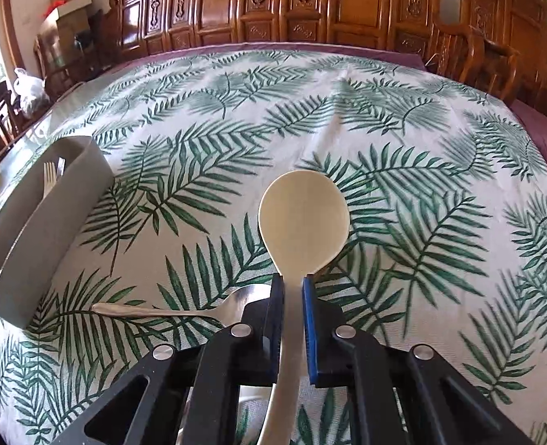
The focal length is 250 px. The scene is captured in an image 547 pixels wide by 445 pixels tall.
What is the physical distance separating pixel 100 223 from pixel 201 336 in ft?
0.497

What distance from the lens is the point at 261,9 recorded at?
86.3 cm

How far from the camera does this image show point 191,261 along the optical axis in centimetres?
16.6

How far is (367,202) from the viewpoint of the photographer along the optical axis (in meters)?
0.182

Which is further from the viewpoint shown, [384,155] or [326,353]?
[384,155]

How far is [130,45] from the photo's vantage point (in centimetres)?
117.4

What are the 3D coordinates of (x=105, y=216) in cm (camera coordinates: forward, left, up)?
(20.1, 16.1, 0.5)

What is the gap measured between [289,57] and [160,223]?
0.412m

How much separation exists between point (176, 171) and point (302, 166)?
119 millimetres

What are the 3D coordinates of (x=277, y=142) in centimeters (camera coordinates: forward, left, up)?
(23.8, -0.3, 7.8)

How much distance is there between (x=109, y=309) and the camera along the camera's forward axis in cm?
14.6

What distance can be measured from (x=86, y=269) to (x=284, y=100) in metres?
0.291

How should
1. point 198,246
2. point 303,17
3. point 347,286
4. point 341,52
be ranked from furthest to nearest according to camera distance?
1. point 303,17
2. point 341,52
3. point 198,246
4. point 347,286

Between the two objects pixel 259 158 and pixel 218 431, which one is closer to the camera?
pixel 218 431

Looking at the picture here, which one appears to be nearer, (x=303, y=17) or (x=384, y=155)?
(x=384, y=155)

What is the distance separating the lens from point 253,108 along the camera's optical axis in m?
0.287

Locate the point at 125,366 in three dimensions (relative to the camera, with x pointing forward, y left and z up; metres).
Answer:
(0.122, 0.098, -0.092)

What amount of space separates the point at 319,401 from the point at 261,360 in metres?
0.067

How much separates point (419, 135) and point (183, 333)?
29.0 cm

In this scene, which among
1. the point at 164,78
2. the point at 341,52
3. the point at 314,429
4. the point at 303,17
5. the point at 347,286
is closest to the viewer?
the point at 314,429

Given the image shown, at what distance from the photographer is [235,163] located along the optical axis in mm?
222

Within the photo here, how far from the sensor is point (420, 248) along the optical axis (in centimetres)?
15.4

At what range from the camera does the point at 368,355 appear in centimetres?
6.5
